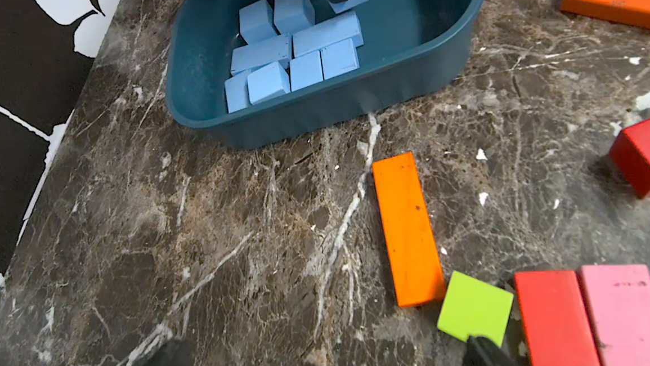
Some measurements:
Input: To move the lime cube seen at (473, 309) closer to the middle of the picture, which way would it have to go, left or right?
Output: Left
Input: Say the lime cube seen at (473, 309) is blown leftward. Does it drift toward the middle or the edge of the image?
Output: The middle
